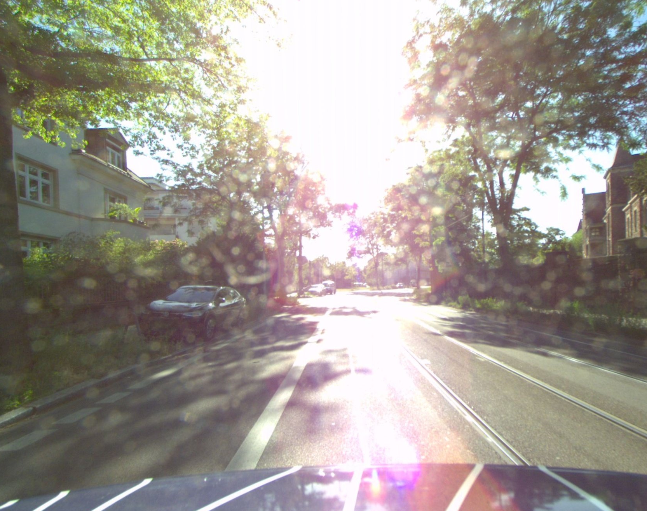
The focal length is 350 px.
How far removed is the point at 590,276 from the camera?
45.1ft

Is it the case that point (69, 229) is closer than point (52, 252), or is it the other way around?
point (52, 252)

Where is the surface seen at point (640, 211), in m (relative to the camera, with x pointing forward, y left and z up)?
(39.16, -38.23, 5.23)

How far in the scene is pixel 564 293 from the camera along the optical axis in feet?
50.7

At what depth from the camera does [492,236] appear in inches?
1724

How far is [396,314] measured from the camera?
17255 mm

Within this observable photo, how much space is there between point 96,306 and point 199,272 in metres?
16.2

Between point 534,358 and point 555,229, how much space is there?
77880mm

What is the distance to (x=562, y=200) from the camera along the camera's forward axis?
16816 mm

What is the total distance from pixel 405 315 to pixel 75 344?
12.6 metres

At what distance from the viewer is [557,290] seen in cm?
1603

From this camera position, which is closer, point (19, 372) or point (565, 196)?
point (19, 372)

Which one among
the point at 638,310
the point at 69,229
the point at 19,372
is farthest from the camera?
the point at 69,229

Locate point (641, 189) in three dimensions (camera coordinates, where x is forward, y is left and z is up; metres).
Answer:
(14.44, -14.03, 2.91)

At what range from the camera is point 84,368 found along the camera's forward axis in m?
6.57

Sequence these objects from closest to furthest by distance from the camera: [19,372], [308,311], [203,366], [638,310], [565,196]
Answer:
[19,372] < [203,366] < [638,310] < [565,196] < [308,311]

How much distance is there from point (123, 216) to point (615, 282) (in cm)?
2573

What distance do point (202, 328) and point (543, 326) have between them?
10.8 meters

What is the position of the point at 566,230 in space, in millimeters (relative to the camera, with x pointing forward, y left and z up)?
(69978, -51485, 5315)

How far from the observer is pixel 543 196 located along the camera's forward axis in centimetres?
1787

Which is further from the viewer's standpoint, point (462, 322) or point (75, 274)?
point (462, 322)

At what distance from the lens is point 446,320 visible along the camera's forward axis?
14631 millimetres

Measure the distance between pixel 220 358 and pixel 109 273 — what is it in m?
8.32
